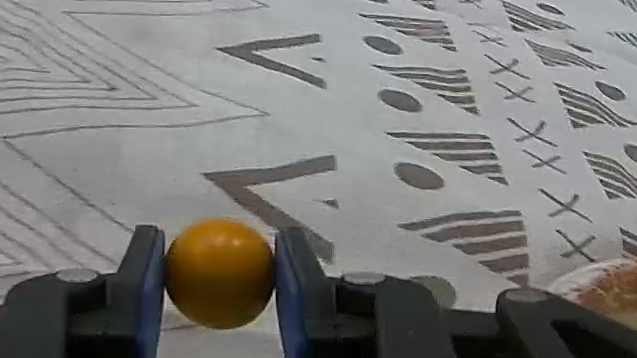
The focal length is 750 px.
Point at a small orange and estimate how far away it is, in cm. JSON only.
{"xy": [217, 265], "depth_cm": 13.2}
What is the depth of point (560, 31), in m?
0.393
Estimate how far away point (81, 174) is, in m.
0.219
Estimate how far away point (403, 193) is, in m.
0.241
